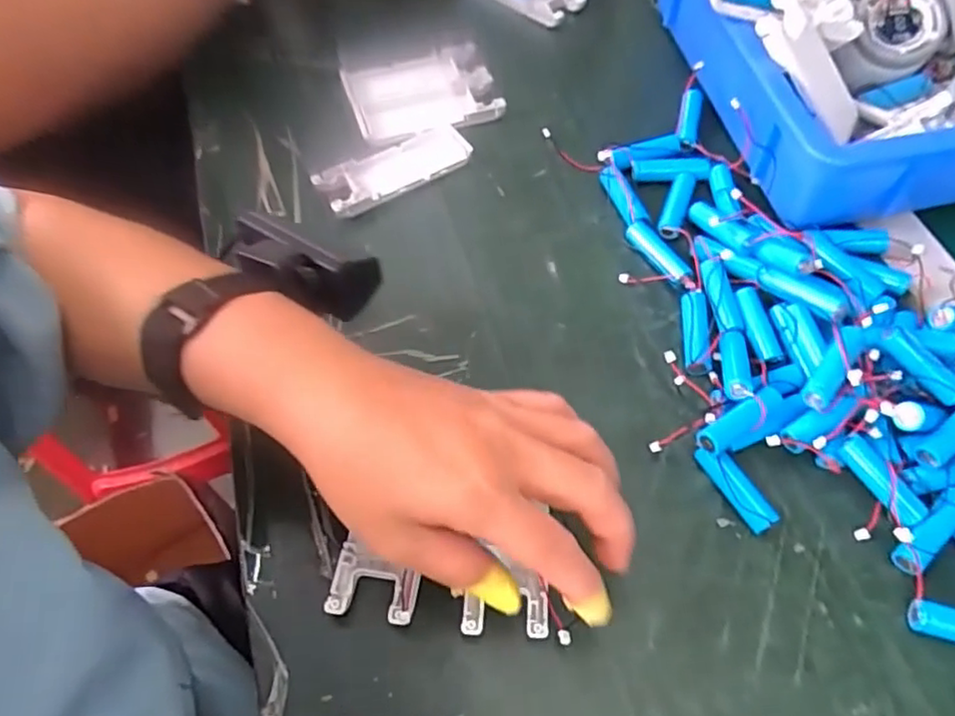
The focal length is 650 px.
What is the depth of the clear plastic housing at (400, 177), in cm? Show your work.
Edge pixels: (326, 198), (465, 139)
Actual size ≈ 10.3 cm
Size in pixels = √((465 − 326)² + (198 − 139)²) = 151 px
Distance = focal length × actual size ÷ size in pixels = 650 × 10.3 ÷ 151 = 44.3 cm
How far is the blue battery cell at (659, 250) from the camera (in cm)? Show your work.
Edge pixels: (629, 224), (692, 287)
Actual size ≈ 5.6 cm
Size in pixels = √((692 − 629)² + (287 − 224)²) = 89 px
Distance = focal length × actual size ÷ size in pixels = 650 × 5.6 ÷ 89 = 40.9 cm
